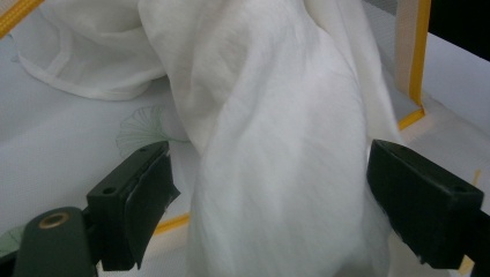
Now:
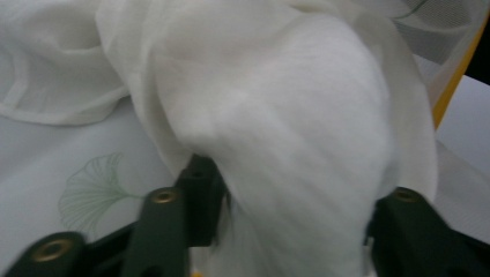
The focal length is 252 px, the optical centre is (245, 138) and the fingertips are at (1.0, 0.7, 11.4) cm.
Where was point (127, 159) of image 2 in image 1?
[168, 111]
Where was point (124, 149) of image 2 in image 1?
[163, 103]
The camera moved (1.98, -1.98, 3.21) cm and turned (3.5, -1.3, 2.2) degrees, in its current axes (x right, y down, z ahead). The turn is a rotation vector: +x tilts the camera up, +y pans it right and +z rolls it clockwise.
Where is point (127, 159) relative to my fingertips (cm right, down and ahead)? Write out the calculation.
Match in image 1: (168, 111)
Lens distortion: small
Corrected for the turn = (168, 111) rotated by (-3.5, 1.3, -2.2) degrees = (174, 129)
Disparity in x = 174 − 127 = 47 px
Pixels from centre = 174 − 245 = -71 px
Depth = (focal length × move right − pixels from centre × move ahead) ÷ disparity = (252 × 1.98 − (-71) × 3.21) ÷ 47 = (498.96 − (-227.91)) ÷ 47 = 726.87 ÷ 47 = 15.5 cm
Right of the camera = (x − centre x) × depth ÷ focal length = (127 − 245) × 15.5 ÷ 252 = -7.3 cm
Down from the camera = (y − centre y) × depth ÷ focal length = (159 − 138) × 15.5 ÷ 252 = 1.3 cm
Offset = (right, down, depth) − fingertips = (-7.3, 1.3, 15.5) − (1.0, 0.7, 11.4) = (-8.3, 0.6, 4.1) cm
Is that point where the fingertips would close? no
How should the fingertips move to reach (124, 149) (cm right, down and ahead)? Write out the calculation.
Match in image 1: (163, 103)
Lens distortion: small
Corrected for the turn = (163, 103) rotated by (-3.5, 1.3, -2.2) degrees = (169, 122)
Disparity in x = 169 − 124 = 45 px
Pixels from centre = 169 − 245 = -76 px
Depth = (focal length × move right − pixels from centre × move ahead) ÷ disparity = (252 × 1.98 − (-76) × 3.21) ÷ 45 = (498.96 − (-243.96)) ÷ 45 = 742.92 ÷ 45 = 16.5 cm
Right of the camera = (x − centre x) × depth ÷ focal length = (124 − 245) × 16.5 ÷ 252 = -7.9 cm
Down from the camera = (y − centre y) × depth ÷ focal length = (149 − 138) × 16.5 ÷ 252 = 0.7 cm
Offset = (right, down, depth) − fingertips = (-7.9, 0.7, 16.5) − (1.0, 0.7, 11.4) = (-8.9, 0.0, 5.1) cm
Is that point where the fingertips would close? no
